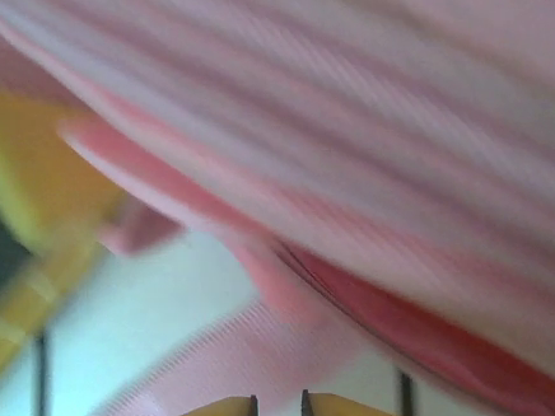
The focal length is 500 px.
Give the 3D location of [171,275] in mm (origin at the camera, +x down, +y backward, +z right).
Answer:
(18, -133, -28)

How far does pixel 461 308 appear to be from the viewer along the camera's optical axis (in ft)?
0.367

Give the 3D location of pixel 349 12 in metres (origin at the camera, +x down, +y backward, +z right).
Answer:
(-0.050, -0.132, 0.018)

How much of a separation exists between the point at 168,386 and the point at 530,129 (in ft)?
0.354

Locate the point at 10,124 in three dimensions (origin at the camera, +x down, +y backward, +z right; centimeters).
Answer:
(-1.5, -9.0, -4.8)

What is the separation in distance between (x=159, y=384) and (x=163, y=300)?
0.022 meters

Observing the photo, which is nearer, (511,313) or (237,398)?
(237,398)

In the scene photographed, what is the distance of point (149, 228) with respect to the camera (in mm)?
125

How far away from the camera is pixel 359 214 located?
4.79 inches

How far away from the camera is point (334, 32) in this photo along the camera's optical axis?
13.2cm

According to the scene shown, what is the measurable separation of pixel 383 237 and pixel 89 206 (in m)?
0.065

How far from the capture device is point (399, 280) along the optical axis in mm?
115

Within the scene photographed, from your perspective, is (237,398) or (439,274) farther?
(439,274)

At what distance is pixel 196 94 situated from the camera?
0.139 metres

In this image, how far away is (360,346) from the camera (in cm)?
11.7

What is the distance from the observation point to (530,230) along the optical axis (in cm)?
11.2

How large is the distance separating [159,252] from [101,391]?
4.1cm

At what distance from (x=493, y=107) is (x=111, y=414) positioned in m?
0.124

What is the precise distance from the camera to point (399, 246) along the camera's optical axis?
0.384 ft

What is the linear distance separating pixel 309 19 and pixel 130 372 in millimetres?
105

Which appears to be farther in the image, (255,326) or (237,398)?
(255,326)
